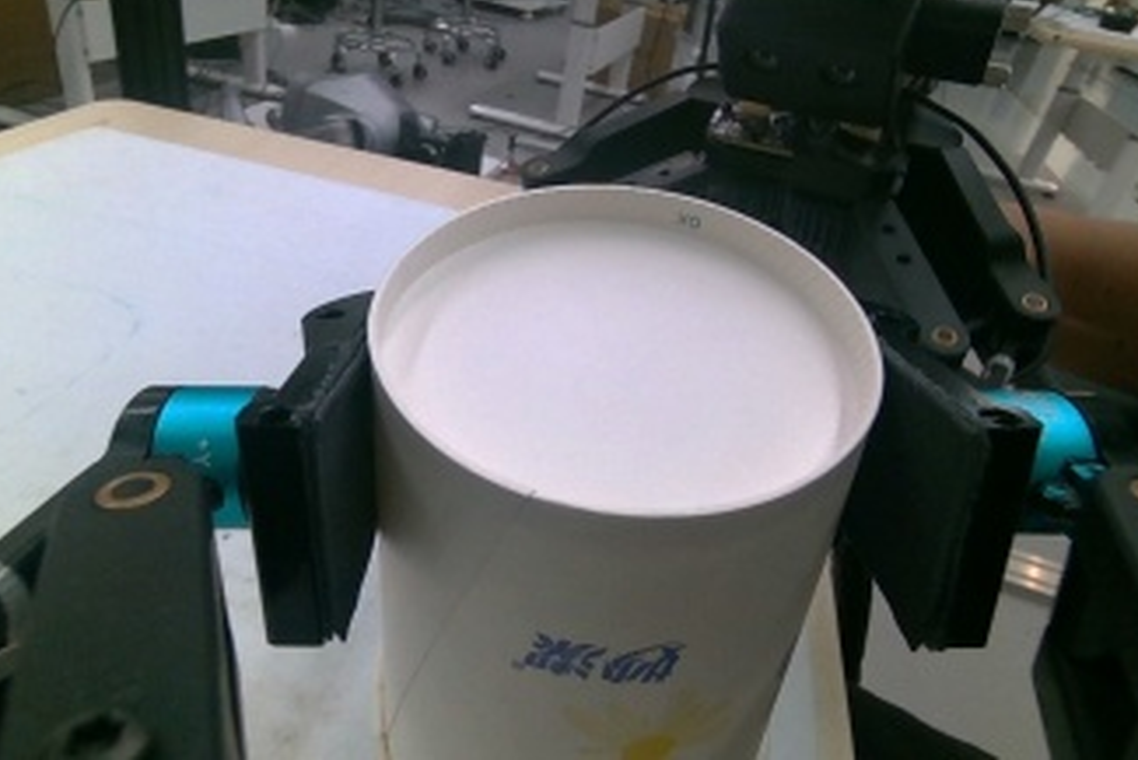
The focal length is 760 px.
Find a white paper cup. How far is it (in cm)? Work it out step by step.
Position in the image: (628, 365)
Edge pixels: (380, 479), (853, 465)
Size in the image = √((853 − 380)² + (479 − 465)²) = 473 px
Actual size ≈ 4.8 cm
Depth = focal length × actual size / size in the image = 760 × 4.8 / 473 = 7.7 cm
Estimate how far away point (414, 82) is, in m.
3.050
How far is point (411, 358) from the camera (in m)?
0.083
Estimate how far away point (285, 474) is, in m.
0.074
